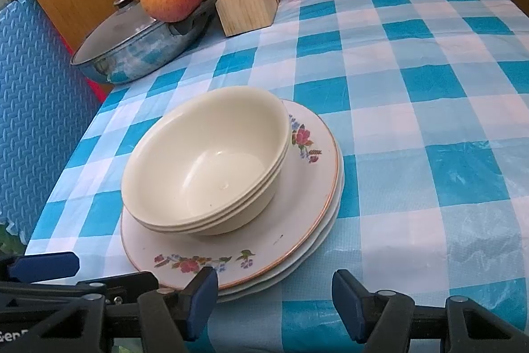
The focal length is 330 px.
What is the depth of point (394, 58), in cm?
31.9
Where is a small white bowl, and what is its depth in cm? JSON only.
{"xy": [209, 156], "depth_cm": 24.5}
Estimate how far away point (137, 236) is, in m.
0.235
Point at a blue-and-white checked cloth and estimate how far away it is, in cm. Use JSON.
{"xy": [488, 167], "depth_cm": 21.1}
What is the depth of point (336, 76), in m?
0.328
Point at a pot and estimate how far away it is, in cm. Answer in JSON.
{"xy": [130, 45], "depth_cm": 41.0}
